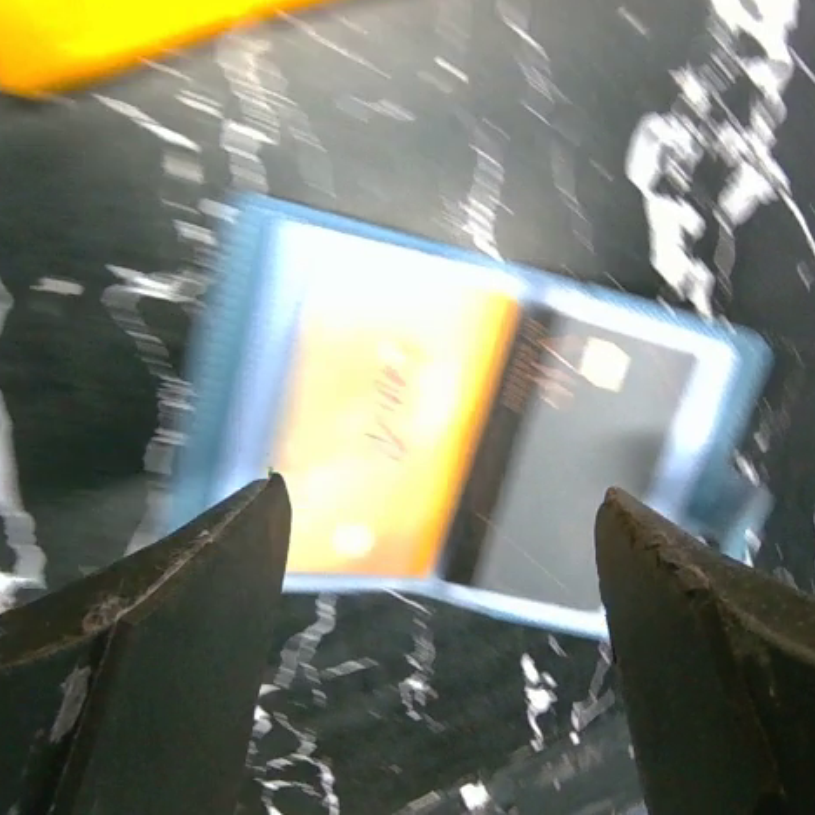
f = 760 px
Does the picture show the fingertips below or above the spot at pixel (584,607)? Above
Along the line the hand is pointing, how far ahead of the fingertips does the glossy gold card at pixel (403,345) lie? 5.4 cm
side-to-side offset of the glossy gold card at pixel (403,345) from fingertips Left 0.9 cm
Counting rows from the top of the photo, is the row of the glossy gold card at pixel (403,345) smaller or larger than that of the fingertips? Smaller
